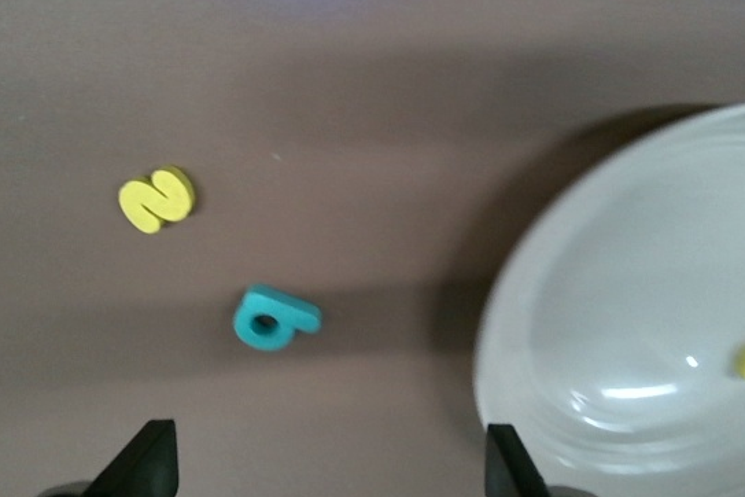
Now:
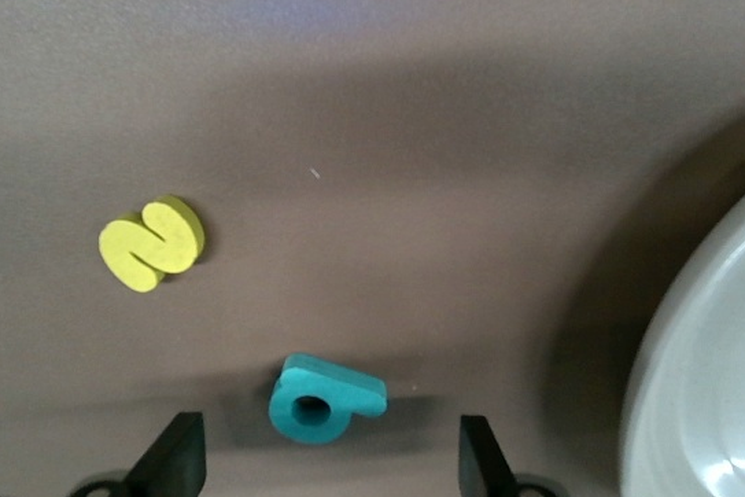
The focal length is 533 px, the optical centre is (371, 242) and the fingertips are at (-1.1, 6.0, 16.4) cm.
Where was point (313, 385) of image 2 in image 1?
[267, 306]
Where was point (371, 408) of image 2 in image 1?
[308, 326]
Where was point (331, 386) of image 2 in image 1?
[280, 308]
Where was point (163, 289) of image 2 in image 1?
[164, 232]
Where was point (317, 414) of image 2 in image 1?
[269, 327]
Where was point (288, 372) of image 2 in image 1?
[250, 296]
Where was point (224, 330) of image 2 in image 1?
[205, 263]
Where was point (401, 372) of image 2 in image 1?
[333, 301]
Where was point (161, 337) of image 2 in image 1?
[158, 266]
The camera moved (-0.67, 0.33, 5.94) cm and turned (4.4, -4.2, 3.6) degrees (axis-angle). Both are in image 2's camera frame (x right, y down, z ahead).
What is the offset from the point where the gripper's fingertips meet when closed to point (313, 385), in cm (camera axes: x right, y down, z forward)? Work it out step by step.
Match in image 1: (267, 306)
Lens distortion: small
Without the rotation = (267, 306) rotated by (-4.4, 4.2, -3.6) degrees = (311, 352)
Parallax in y = 352 - 385 = -33 px
Pixels from centre = 352 - 242 = 110 px
Depth = (focal length * move down - pixels from centre * move ahead) / parallax = (533 * 0.33 - 110 * 5.94) / (-33) = (175.89 - 653.4) / (-33) = -477.51 / (-33) = 14.5 cm
Right of the camera = (x - centre x) * depth / focal length = (313 - 371) * 14.5 / 533 = -1.6 cm
Down from the camera = (y - centre y) * depth / focal length = (385 - 242) * 14.5 / 533 = 3.9 cm
From the fingertips = (right, down, depth) - fingertips = (-1.6, 3.9, 14.5) - (-1.1, 6.0, 16.4) = (-0.5, -2.1, -1.9) cm
Between the fingers? no
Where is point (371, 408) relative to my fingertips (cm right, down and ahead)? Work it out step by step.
Match in image 1: (308, 326)
Lens distortion: small
Without the rotation = (308, 326) rotated by (-4.4, 4.2, -3.6) degrees = (353, 371)
Parallax in y = 371 - 408 = -37 px
Pixels from centre = 371 - 242 = 129 px
Depth = (focal length * move down - pixels from centre * move ahead) / parallax = (533 * 0.33 - 129 * 5.94) / (-37) = (175.89 - 766.26) / (-37) = -590.37 / (-37) = 16.0 cm
Right of the camera = (x - centre x) * depth / focal length = (371 - 371) * 16.0 / 533 = 0.0 cm
Down from the camera = (y - centre y) * depth / focal length = (408 - 242) * 16.0 / 533 = 5.0 cm
From the fingertips = (right, down, depth) - fingertips = (0.0, 5.0, 16.0) - (-1.1, 6.0, 16.4) = (1.1, -1.0, -0.4) cm
Between the fingers? maybe
